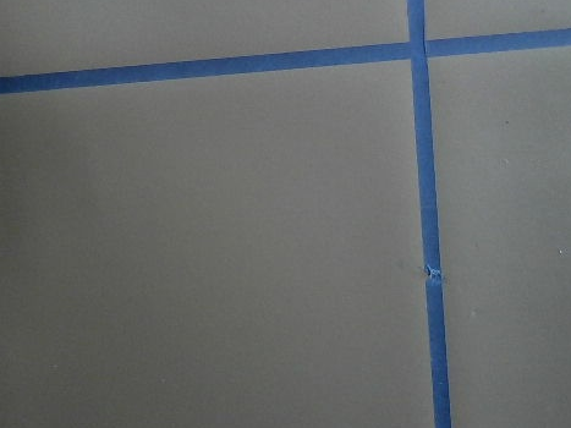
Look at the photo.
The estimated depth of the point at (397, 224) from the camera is 0.334m.
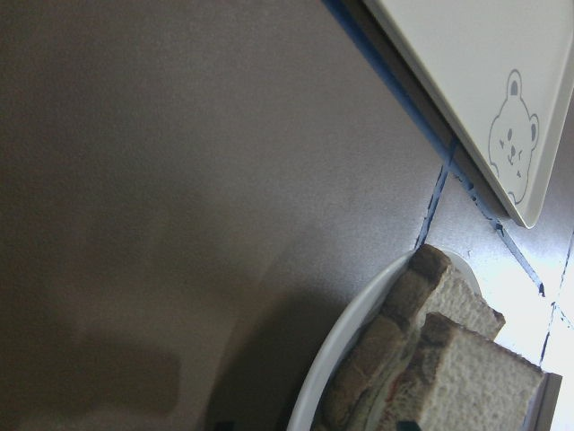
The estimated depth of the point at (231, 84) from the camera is 0.155m.
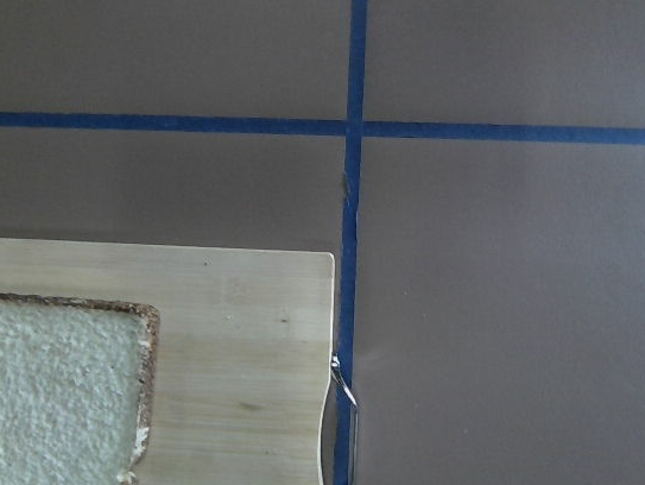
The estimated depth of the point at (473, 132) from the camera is 0.352m.
